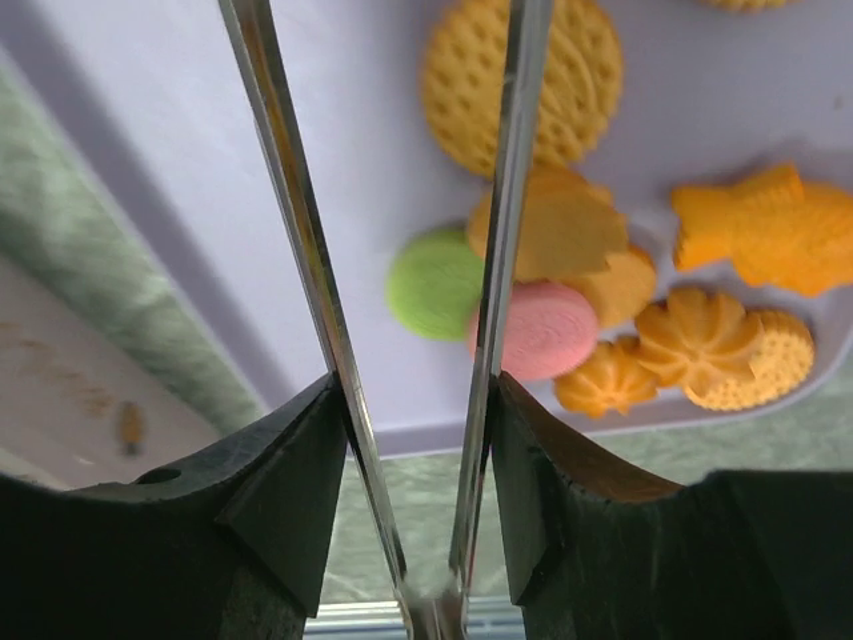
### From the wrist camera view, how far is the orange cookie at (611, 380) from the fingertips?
Close to 8.8 cm.

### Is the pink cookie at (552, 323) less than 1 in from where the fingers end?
No

